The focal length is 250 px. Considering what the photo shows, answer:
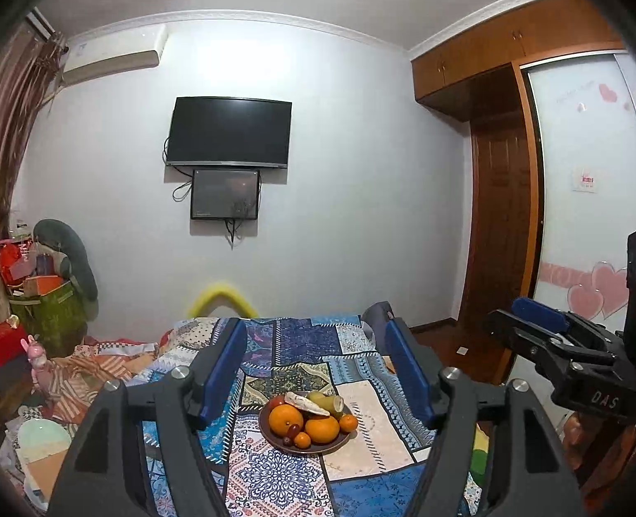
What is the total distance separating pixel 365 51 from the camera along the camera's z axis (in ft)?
4.97

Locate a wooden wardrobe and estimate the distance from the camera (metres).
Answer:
(499, 205), 1.734 metres

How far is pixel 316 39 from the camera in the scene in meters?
1.38

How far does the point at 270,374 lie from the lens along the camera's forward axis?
0.65m

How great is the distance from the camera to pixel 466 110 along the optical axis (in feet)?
5.51

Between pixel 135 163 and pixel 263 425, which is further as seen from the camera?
pixel 135 163

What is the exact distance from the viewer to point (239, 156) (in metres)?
1.33

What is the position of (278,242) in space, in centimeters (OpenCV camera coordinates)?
(-24.4, -9.6, 156.8)

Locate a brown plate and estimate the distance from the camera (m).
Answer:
(325, 449), 0.370 m

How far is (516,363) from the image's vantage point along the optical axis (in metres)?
1.03

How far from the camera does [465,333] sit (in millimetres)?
2072

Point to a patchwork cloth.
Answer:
(275, 486)

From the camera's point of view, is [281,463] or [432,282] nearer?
[281,463]

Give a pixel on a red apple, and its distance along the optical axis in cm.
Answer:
(277, 401), 46.8 cm

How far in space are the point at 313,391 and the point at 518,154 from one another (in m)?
2.22

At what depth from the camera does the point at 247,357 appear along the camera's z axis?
0.69 m

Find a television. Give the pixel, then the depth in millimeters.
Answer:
(230,132), 1288 millimeters

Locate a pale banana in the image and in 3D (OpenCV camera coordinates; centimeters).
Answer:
[306, 403], at (-2.1, 27.2, 42.1)

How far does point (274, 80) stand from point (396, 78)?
102.9 cm

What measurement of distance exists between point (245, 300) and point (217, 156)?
89.3 cm

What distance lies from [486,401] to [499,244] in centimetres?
225.1

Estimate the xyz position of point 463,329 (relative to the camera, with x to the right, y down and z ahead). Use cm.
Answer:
(141.5, 69.4, 212.7)

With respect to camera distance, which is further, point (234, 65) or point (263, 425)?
point (234, 65)
